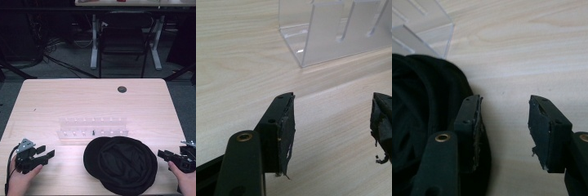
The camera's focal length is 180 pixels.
The point at (363,82) closer than the point at (282,161)? Answer: no
I need the actual distance from the point at (275,15) to the point at (363,179), not the on-screen one. Use cm. Answer: 21.0 centimeters
Estimate the real-world distance between the point at (236,32) and the point at (372,35). Use cm. Answer: 15.0 centimeters
Between the point at (363,179) and the point at (372,35), which is at greater depth? Answer: the point at (372,35)
So is the point at (275,15) further from the camera than 15 centimeters, would you say? Answer: yes
